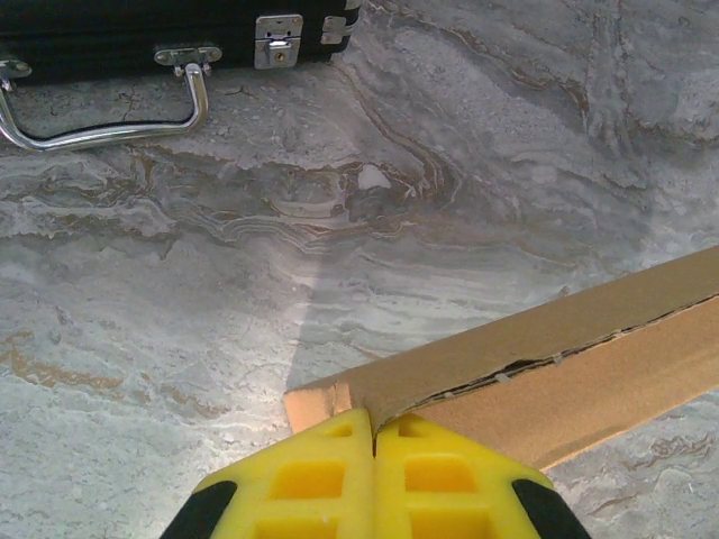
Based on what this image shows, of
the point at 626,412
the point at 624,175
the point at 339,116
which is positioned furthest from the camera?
the point at 624,175

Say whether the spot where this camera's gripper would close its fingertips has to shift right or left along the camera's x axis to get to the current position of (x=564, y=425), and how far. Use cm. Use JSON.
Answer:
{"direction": "right", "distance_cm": 5.0}

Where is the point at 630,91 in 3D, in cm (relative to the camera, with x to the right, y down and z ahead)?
(22.8, -15.3, 37.4)

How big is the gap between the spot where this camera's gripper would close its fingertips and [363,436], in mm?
18

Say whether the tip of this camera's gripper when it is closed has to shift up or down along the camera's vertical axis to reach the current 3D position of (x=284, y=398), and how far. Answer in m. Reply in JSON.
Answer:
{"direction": "down", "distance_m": 0.033}

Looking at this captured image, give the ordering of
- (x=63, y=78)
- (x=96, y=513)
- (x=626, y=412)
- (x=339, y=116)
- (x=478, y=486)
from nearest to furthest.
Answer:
1. (x=478, y=486)
2. (x=626, y=412)
3. (x=96, y=513)
4. (x=63, y=78)
5. (x=339, y=116)

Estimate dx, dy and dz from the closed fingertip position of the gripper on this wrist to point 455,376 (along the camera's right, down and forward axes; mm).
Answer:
(20, -10, 12)

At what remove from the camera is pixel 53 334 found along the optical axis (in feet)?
0.71

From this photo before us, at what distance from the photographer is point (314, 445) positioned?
0.07 m

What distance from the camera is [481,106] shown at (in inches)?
12.84

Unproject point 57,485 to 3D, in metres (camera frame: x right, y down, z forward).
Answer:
(-0.141, 0.099, 0.201)

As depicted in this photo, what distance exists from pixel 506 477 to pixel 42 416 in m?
0.23

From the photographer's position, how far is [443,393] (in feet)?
0.32

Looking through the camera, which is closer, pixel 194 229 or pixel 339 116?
pixel 194 229

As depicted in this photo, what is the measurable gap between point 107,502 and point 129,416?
1.53 inches

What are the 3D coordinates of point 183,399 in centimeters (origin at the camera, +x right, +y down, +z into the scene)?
(-9.2, 6.6, 22.4)

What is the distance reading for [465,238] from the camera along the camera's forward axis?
292 mm

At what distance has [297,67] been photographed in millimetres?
294

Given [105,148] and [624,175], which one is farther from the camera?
[624,175]

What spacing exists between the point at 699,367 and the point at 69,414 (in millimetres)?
257

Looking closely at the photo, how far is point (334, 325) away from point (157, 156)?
14.1 centimetres

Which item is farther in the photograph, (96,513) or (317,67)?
(317,67)

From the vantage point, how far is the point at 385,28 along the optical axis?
1.058 ft

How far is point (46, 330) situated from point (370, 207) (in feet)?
0.61

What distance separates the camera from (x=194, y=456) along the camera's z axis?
21.8 centimetres

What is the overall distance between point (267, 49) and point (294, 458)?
25.0cm

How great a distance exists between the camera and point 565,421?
0.370ft
